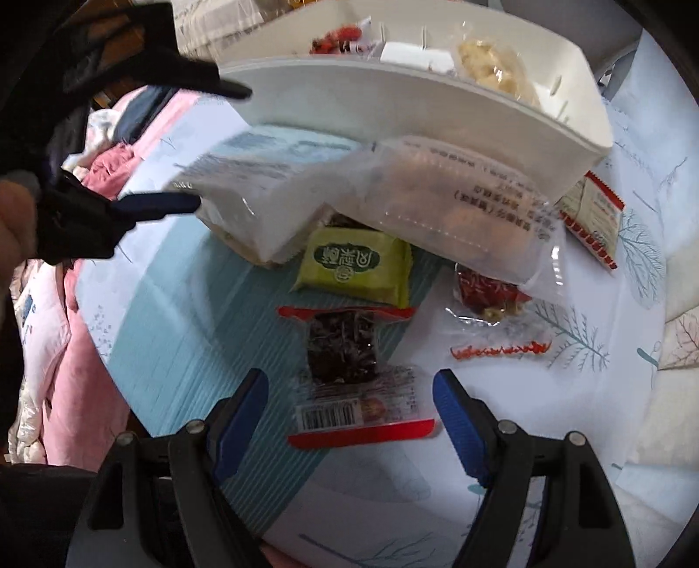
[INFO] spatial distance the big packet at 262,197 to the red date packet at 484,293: 5 in
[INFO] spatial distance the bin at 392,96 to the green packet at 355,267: 4 in
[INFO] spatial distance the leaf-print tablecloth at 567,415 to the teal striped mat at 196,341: 11 in
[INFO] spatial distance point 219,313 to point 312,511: 6 in
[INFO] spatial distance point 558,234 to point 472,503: 6 in
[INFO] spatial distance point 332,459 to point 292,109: 10 in
